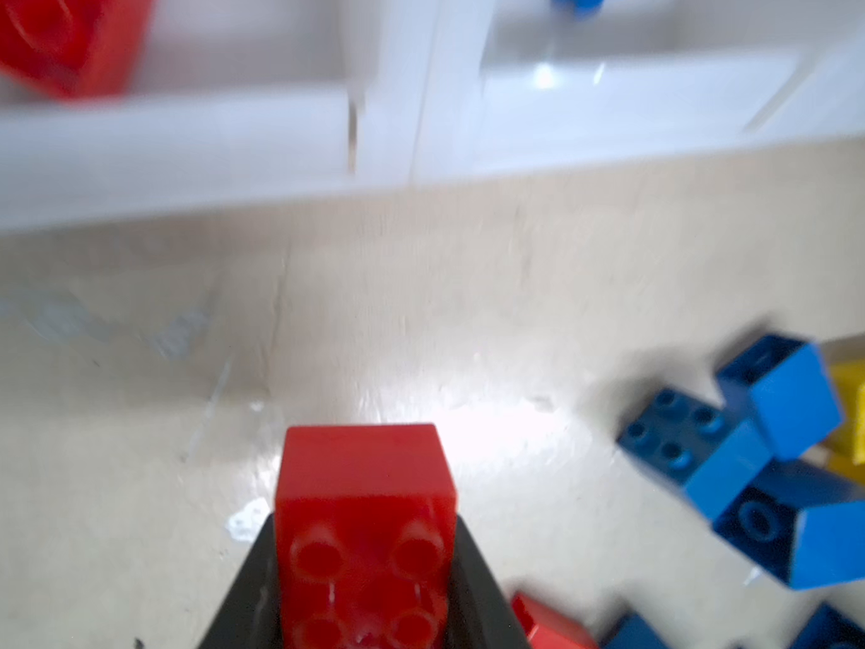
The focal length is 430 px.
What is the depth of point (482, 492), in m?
0.164
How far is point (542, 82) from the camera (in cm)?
10.1
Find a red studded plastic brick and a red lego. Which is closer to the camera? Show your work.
Red studded plastic brick: at (364, 501), depth ≈ 6.6 cm
Red lego: at (53, 14), depth ≈ 10.2 cm
Compare the depths: 6.6 < 10.2
Answer: red studded plastic brick
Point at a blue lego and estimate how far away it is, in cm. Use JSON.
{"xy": [776, 385], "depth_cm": 16.1}
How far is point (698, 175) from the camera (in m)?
0.160
